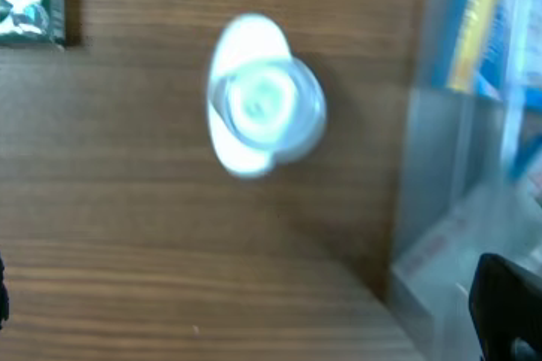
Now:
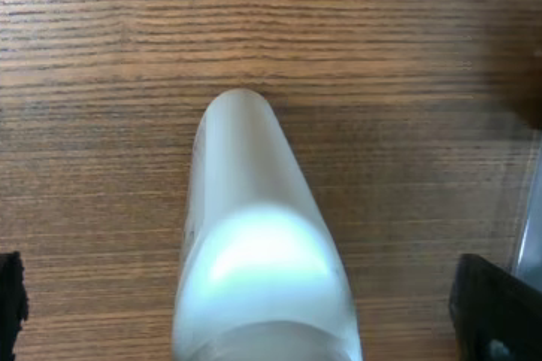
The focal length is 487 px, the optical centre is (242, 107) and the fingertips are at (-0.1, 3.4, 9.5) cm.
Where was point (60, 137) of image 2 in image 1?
[126, 58]
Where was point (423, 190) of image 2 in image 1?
[348, 112]
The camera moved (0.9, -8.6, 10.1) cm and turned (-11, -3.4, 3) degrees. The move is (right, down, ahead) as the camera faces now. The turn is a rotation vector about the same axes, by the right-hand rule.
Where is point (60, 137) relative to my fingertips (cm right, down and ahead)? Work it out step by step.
In image 1: (126, 58)
Lens distortion: small
With the camera's turn undone = (126, 58) rotated by (11, 3.4, -3) degrees = (148, -33)
Parallax in y = -33 − 137 = -170 px
Pixels from centre = -33 − 107 = -140 px
Depth = (focal length × move down − pixels from centre × move ahead) / parallax = (487 × (-8.6) − (-140) × 10.1) / (-170) = (-4188.2 − (-1414)) / (-170) = -2774.2 / (-170) = 16.3 cm
Right of the camera = (x − centre x) × depth / focal length = (60 − 242) × 16.3 / 487 = -6.1 cm
Down from the camera = (y − centre y) × depth / focal length = (137 − 107) × 16.3 / 487 = 1.0 cm
Offset = (right, down, depth) − fingertips = (-6.1, 1.0, 16.3) − (-0.1, 3.4, 9.5) = (-6.0, -2.4, 6.8) cm
Would closing now pinch that exact spot? no
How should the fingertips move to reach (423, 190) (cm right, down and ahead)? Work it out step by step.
In image 1: (348, 112)
Lens distortion: small
With the camera's turn undone = (348, 112) rotated by (11, 3.4, -3) degrees = (379, 10)
Parallax in y = 10 − 190 = -180 px
Pixels from centre = 10 − 107 = -97 px
Depth = (focal length × move down − pixels from centre × move ahead) / parallax = (487 × (-8.6) − (-97) × 10.1) / (-180) = (-4188.2 − (-979.7)) / (-180) = -3208.5 / (-180) = 17.8 cm
Right of the camera = (x − centre x) × depth / focal length = (423 − 242) × 17.8 / 487 = 6.6 cm
Down from the camera = (y − centre y) × depth / focal length = (190 − 107) × 17.8 / 487 = 3.0 cm
Offset = (right, down, depth) − fingertips = (6.6, 3.0, 17.8) − (-0.1, 3.4, 9.5) = (6.7, -0.4, 8.3) cm
Would closing now pinch that exact spot? no
